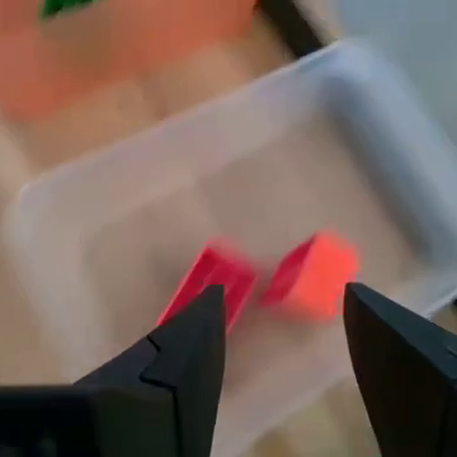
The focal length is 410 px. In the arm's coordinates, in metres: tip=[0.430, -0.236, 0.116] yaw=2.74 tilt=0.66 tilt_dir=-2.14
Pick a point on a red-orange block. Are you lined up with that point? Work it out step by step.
Red-orange block: pixel (315, 271)
Spot straight below the gripper: (242, 326)
Error right in the image: about 0.022 m
Error up in the image: about 0.019 m
Image right, in the arm's axes = (cos(yaw), sin(yaw)) = (cos(2.74), sin(2.74)) = (-0.920, 0.391)
Image up, in the arm's axes = (-sin(yaw), cos(yaw)) = (-0.391, -0.920)
Move = error right * image right + error up * image up = 0.022 * (-0.920, 0.391) + 0.019 * (-0.391, -0.920) = (-0.028, -0.009) m
Goal = tip + move = (0.430, -0.236) + (-0.028, -0.009) = (0.402, -0.245) m
Length of the move = sqrt((-0.028)^2 + (-0.009)^2) = 0.029 m
Lined up (within 0.02 m)? 0.029 >= 0.02, so no
